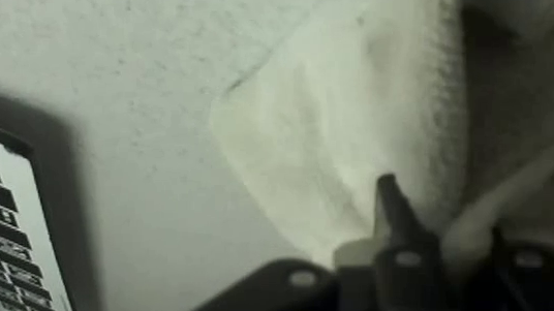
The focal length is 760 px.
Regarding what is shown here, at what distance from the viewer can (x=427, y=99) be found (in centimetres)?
14.7

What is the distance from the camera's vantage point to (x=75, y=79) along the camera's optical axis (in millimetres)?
282

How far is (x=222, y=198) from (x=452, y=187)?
19.8 centimetres

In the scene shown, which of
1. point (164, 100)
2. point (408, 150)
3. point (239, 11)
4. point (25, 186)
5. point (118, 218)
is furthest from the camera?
point (118, 218)

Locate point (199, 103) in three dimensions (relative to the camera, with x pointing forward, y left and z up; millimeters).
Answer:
(270, 27, 19)

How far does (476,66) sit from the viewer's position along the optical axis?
6.21 inches

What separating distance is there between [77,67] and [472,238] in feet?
0.588

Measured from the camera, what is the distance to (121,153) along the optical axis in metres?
0.332

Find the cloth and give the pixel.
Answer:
[375, 70]

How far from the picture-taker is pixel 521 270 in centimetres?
12.5

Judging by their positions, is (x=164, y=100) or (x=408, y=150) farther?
(x=164, y=100)

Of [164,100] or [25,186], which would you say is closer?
[164,100]

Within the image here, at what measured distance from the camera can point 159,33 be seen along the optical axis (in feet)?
0.779

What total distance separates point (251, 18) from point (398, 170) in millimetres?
78

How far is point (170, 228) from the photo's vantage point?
40.1 centimetres

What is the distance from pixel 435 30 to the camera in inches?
5.56

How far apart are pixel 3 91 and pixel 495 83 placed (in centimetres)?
22.2

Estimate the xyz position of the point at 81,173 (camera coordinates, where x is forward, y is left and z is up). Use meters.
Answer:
(0.368, 0.095, -0.008)
